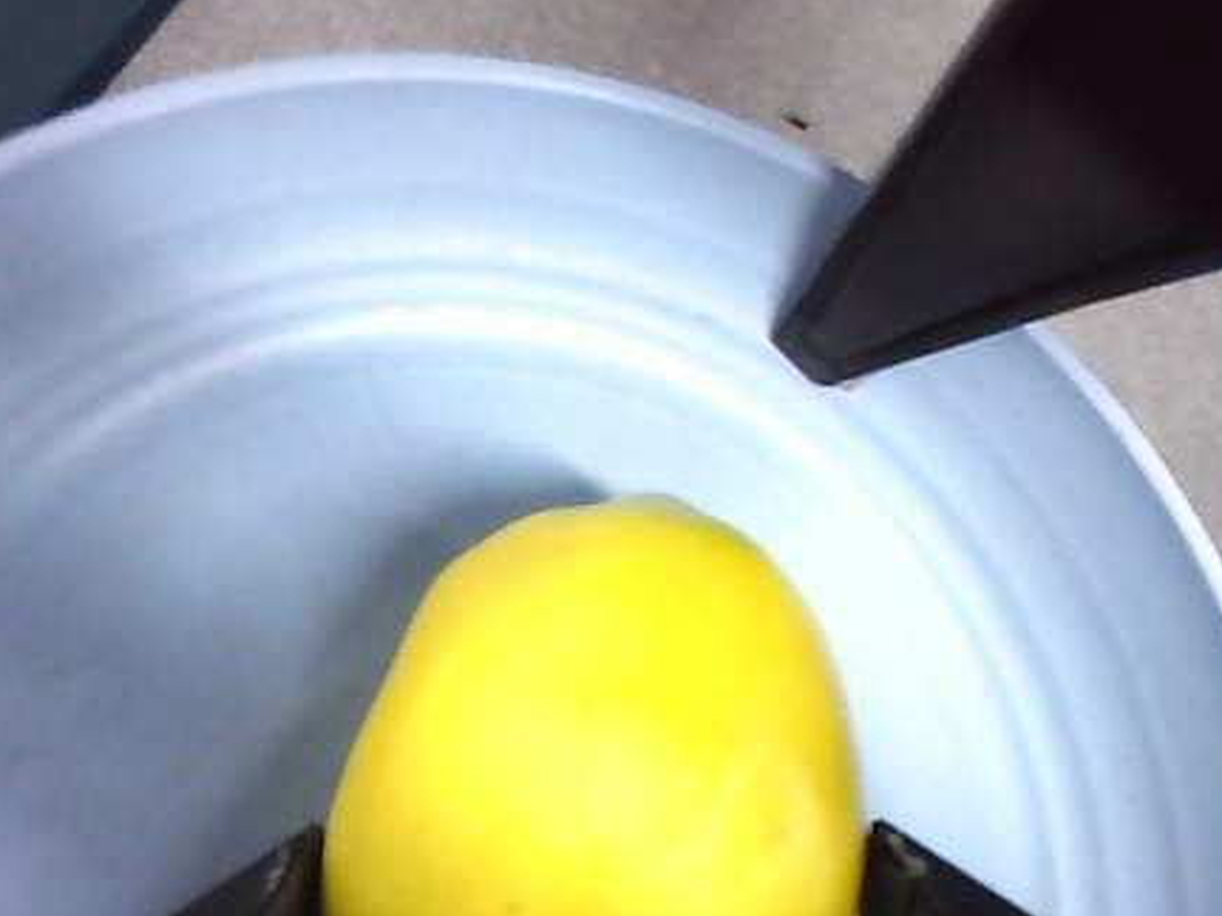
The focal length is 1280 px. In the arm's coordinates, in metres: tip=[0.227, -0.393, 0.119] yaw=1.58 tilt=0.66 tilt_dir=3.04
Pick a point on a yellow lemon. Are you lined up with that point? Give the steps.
Yellow lemon: pixel (591, 866)
Where the gripper would land, going straight down: (596, 868)
Gap right in the picture ≈ -0.004 m
Gap up in the picture ≈ -0.003 m
Picture right, in the arm's axes = (cos(yaw), sin(yaw)) = (cos(1.58), sin(1.58)) = (-0.009, 1.000)
Picture up, in the arm's axes = (-sin(yaw), cos(yaw)) = (-1.000, -0.009)
Move = gap right × picture right + gap up × picture up = -0.004 × (-0.009, 1.000) + (-0.003) × (-1.000, -0.009) = (0.003, -0.004) m
Goal = tip + move = (0.227, -0.393) + (0.003, -0.004) = (0.230, -0.397) m
Distance to move = √(0.003² + (-0.004)²) = 0.005 m
Lined up (within 0.02 m)? 0.005 < 0.02, so yes
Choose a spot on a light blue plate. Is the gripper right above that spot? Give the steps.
Light blue plate: pixel (41, 494)
Where the gripper would land, going straight down: (596, 868)
Gap right in the picture ≈ -0.073 m
Gap up in the picture ≈ 0.055 m
Picture right, in the arm's axes = (cos(yaw), sin(yaw)) = (cos(1.58), sin(1.58)) = (-0.009, 1.000)
Picture up, in the arm's axes = (-sin(yaw), cos(yaw)) = (-1.000, -0.009)
Move = gap right × picture right + gap up × picture up = -0.073 × (-0.009, 1.000) + 0.055 × (-1.000, -0.009) = (-0.054, -0.073) m
Goal = tip + move = (0.227, -0.393) + (-0.054, -0.073) = (0.173, -0.466) m
Distance to move = √((-0.054)² + (-0.073)²) = 0.091 m
Lined up (within 0.02 m)? 0.091 ≥ 0.02, so no
